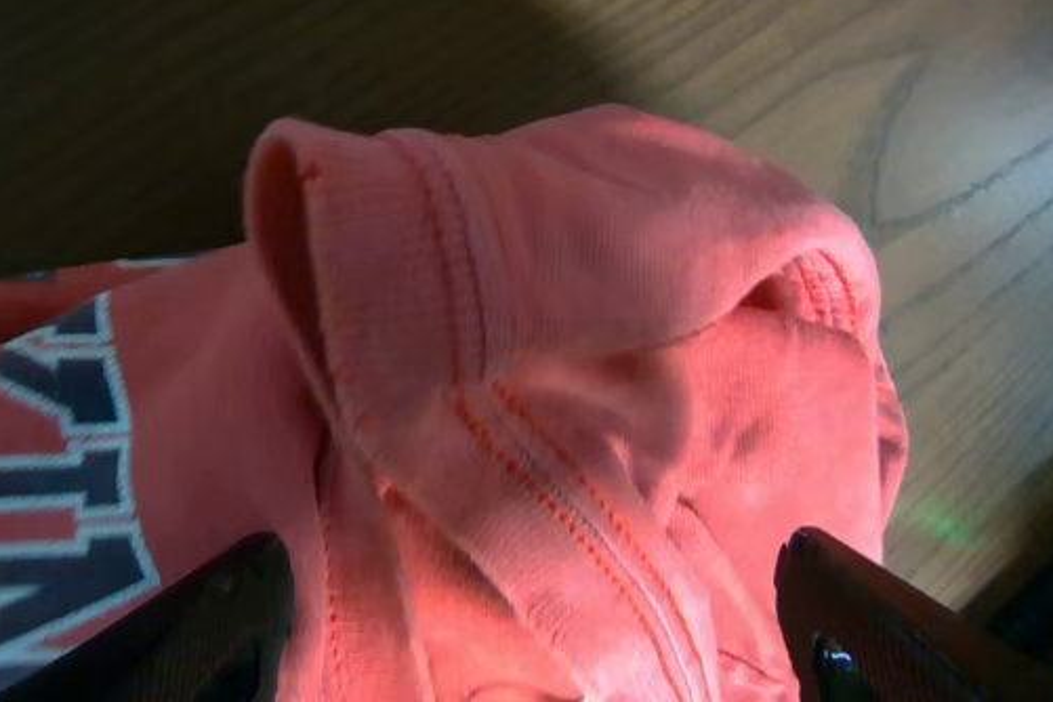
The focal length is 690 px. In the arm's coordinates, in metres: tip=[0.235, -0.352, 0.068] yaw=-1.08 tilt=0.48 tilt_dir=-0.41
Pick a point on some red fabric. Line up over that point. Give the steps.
Red fabric: at (515, 377)
Where the gripper would land: (522, 558)
Offset right in the picture ≈ 0.000 m
Offset up in the picture ≈ 0.026 m
Picture right, in the arm's axes = (cos(yaw), sin(yaw)) = (cos(-1.08), sin(-1.08)) = (0.471, -0.882)
Picture up, in the arm's axes = (-sin(yaw), cos(yaw)) = (0.882, 0.471)
Move = offset right × picture right + offset up × picture up = 0.000 × (0.471, -0.882) + 0.026 × (0.882, 0.471) = (0.023, 0.012) m
Goal = tip + move = (0.235, -0.352) + (0.023, 0.012) = (0.258, -0.340) m
Distance to move = √(0.023² + 0.012²) = 0.026 m
Lined up already (within 0.02 m)? 0.026 ≥ 0.02, so no
